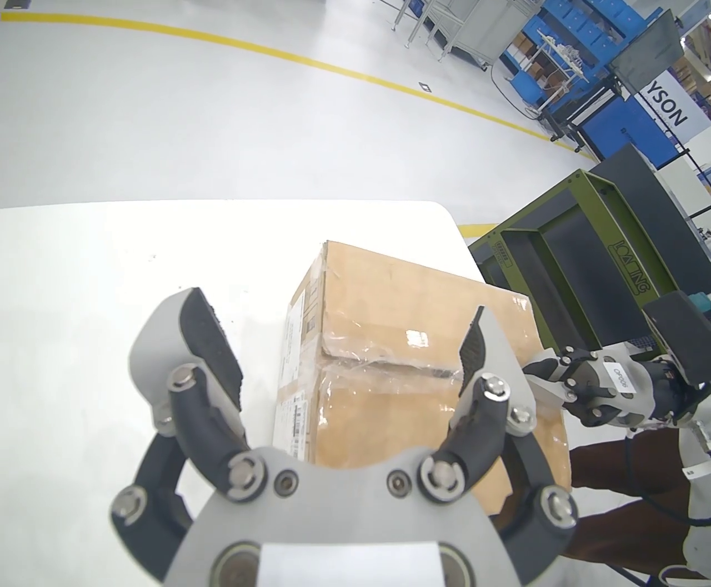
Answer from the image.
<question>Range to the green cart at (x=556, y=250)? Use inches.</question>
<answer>45.1 inches</answer>
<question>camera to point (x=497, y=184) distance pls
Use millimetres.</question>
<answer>2277 millimetres</answer>
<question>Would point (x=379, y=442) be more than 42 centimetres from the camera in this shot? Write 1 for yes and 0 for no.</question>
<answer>0</answer>
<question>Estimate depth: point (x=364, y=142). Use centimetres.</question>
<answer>170.1 centimetres</answer>
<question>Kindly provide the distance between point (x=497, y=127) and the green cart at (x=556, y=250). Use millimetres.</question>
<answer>2508 millimetres</answer>
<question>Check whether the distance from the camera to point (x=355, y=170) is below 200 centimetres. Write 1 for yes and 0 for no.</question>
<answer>1</answer>
